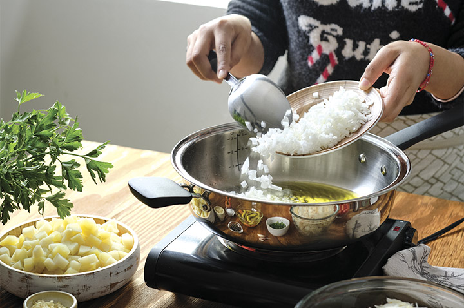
the black pan handle at pixel <158, 192> camera depth: 85.8 cm
the beaded bracelet at pixel <430, 64> camera depth: 109.4 cm
the beaded bracelet at pixel <430, 64> length: 6.3 cm
